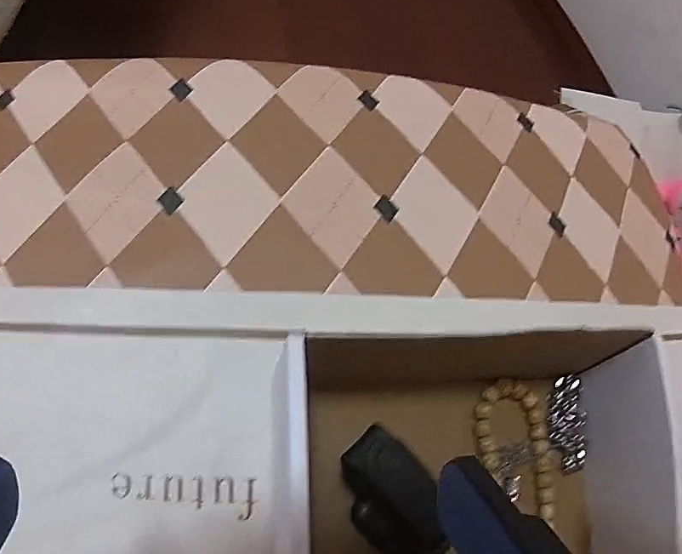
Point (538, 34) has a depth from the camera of 123.5 cm.
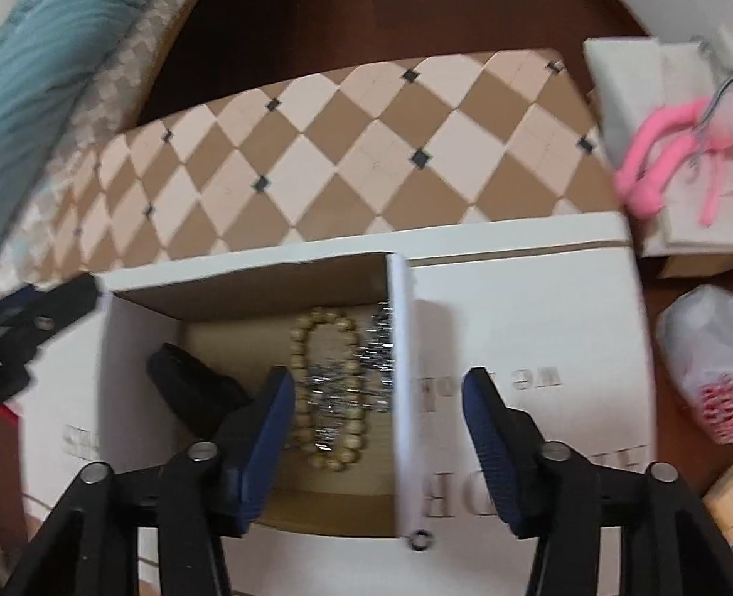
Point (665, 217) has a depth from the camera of 41.2 cm.
